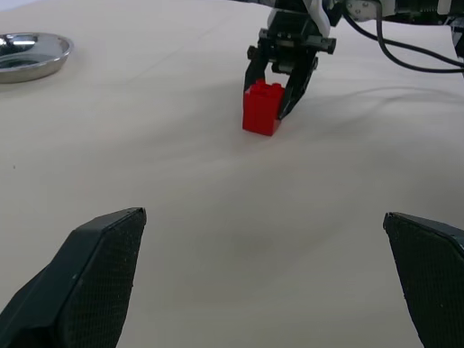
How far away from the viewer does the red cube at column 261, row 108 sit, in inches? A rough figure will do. approximately 13 inches
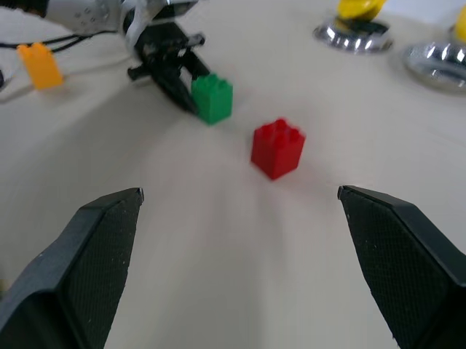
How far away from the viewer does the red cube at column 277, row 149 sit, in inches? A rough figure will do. approximately 9 inches
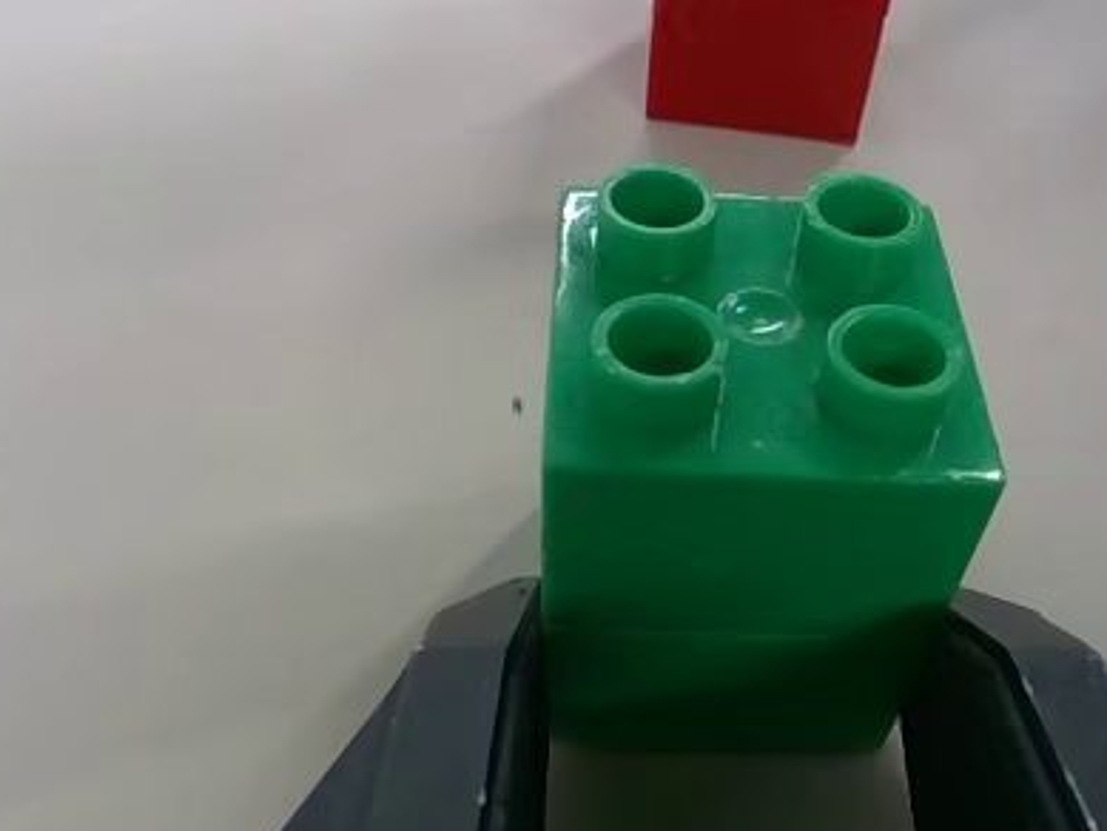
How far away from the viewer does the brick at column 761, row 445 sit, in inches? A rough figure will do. approximately 3 inches
